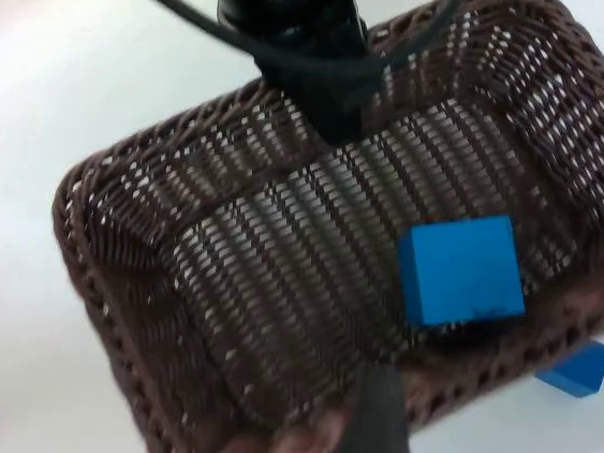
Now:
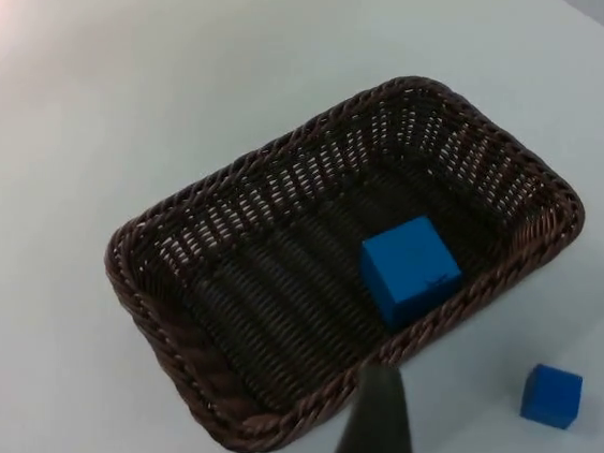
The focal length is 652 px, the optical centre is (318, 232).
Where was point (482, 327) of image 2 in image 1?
hidden
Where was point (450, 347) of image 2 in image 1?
hidden
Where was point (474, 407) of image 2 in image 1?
hidden
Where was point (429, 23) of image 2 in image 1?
out of view
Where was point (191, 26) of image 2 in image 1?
out of view
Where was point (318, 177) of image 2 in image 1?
hidden
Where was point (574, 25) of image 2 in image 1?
out of view
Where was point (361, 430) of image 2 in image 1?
on the gripper
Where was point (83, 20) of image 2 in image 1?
out of view
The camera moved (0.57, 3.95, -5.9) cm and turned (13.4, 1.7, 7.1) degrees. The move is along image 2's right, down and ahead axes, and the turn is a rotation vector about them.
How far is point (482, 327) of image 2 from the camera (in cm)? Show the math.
Match in image 1: hidden, so can't triangulate
Depth by eye ≈ 47.4 cm
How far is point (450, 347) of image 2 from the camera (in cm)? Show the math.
Match in image 1: hidden, so can't triangulate
Depth by eye ≈ 46.6 cm
